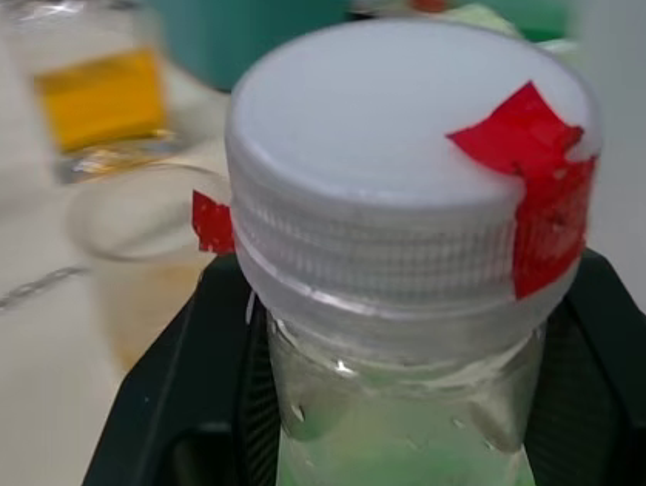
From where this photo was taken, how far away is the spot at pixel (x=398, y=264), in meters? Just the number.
0.05
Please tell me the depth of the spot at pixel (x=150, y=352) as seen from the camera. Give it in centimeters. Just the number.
7
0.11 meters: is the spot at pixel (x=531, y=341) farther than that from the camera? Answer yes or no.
no
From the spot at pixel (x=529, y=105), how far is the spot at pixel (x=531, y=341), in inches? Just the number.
1
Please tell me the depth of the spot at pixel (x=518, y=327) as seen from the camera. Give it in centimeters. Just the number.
6
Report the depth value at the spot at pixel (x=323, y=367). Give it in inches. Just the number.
3
